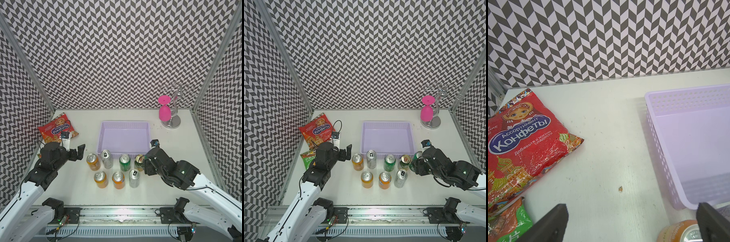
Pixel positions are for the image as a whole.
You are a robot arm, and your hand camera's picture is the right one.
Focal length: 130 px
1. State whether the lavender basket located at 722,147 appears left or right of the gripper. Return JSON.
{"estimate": "right"}
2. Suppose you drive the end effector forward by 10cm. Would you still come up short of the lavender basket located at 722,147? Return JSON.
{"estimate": true}
